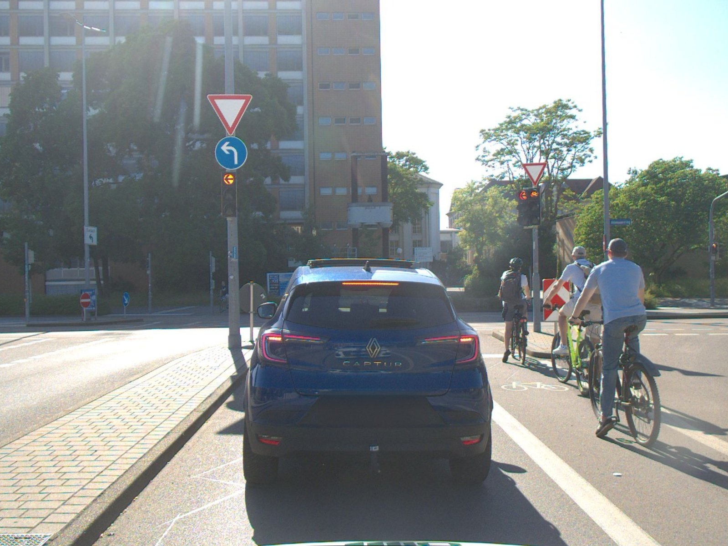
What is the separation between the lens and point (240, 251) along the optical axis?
174ft

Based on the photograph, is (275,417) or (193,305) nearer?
(275,417)

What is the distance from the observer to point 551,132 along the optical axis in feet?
221

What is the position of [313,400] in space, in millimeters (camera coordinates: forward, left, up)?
(4819, 330, -798)

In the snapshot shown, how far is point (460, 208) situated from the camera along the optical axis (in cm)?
7927

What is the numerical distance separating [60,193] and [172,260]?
8.40 meters

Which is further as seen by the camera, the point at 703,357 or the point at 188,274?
the point at 188,274

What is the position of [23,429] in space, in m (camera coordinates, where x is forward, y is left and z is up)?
(7.19, 3.32, -1.46)

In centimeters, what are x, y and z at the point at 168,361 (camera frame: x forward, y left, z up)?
(1251, 333, -144)

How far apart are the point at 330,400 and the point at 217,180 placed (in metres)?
48.9

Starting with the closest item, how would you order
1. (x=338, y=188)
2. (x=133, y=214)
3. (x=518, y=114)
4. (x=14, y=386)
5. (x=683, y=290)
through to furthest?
(x=14, y=386) → (x=683, y=290) → (x=133, y=214) → (x=518, y=114) → (x=338, y=188)

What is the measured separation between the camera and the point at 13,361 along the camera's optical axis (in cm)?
1410

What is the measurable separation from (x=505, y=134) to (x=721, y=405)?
205 feet

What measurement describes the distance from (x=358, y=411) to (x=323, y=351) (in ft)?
1.43

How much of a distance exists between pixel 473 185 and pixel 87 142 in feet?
141

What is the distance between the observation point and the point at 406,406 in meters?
4.89

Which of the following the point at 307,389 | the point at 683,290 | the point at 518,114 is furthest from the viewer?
the point at 518,114

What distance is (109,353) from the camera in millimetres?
15000

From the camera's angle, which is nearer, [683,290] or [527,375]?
[527,375]

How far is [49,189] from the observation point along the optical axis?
1918 inches

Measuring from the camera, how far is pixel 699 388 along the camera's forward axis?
9842 millimetres

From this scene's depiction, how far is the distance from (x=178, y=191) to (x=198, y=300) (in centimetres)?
728

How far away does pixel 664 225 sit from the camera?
137 feet
